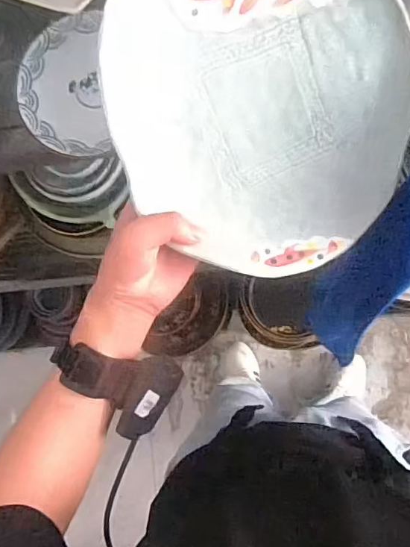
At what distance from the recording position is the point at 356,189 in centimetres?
39.4

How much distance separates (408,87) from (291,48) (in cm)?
9.9

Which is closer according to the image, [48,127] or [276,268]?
[276,268]

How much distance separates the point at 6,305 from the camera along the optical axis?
4.770ft

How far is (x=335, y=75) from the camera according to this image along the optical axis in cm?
38.3

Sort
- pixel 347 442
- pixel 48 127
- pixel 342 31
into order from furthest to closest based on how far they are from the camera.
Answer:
pixel 48 127 > pixel 347 442 > pixel 342 31

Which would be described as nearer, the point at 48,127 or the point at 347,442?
the point at 347,442

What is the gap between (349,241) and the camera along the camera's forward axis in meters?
0.398

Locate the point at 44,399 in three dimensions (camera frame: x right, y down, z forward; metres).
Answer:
(-0.128, 0.102, 0.399)

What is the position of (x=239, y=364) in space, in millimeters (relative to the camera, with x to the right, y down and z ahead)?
(106, 268, 1401)

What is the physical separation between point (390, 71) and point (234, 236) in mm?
180

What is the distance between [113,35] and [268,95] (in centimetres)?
11.9

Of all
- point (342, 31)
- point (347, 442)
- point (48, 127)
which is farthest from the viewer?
point (48, 127)

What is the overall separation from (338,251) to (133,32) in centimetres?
21.9

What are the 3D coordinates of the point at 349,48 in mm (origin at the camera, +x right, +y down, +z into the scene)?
(114, -175, 378)

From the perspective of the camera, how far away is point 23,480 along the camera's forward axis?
0.383 m

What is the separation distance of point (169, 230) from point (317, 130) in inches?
5.76

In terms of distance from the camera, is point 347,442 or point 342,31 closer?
point 342,31

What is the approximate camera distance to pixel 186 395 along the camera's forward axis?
1507mm

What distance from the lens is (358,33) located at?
37.4 cm

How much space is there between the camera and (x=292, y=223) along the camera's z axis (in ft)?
1.287

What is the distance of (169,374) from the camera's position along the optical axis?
39.1cm

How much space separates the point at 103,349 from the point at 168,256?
90 mm
